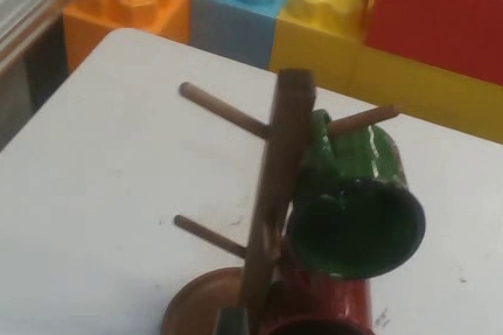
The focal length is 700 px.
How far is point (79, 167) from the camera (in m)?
0.75
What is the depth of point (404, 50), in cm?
112.7
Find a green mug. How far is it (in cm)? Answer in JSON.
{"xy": [357, 222], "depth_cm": 50.3}
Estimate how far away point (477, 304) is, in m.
0.71
